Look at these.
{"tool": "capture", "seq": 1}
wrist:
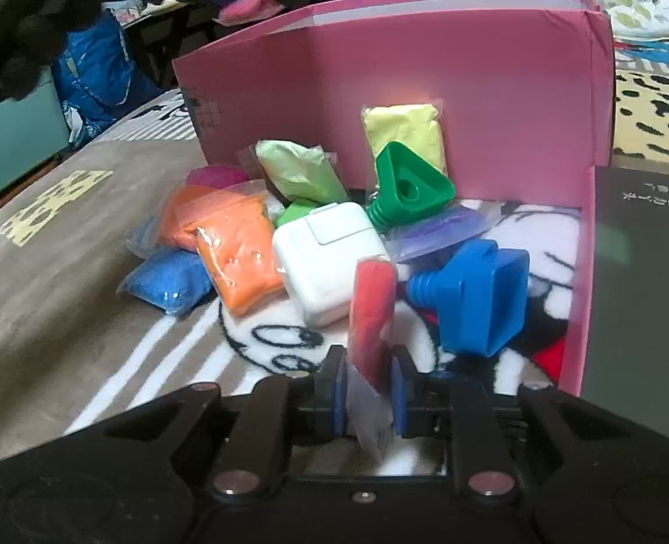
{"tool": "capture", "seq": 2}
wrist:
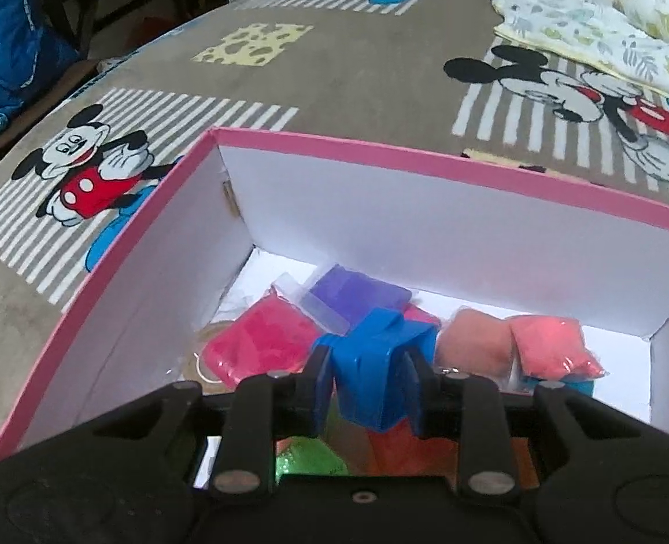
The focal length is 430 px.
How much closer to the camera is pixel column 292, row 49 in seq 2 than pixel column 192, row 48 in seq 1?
132.6 centimeters.
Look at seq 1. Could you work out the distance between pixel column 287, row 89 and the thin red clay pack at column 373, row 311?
16.5 centimeters.
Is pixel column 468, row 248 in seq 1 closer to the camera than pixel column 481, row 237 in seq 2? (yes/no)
Yes.
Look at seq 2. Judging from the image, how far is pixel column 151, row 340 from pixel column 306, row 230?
11.3 centimeters.
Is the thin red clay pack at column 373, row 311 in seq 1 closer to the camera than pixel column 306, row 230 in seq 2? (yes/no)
Yes.
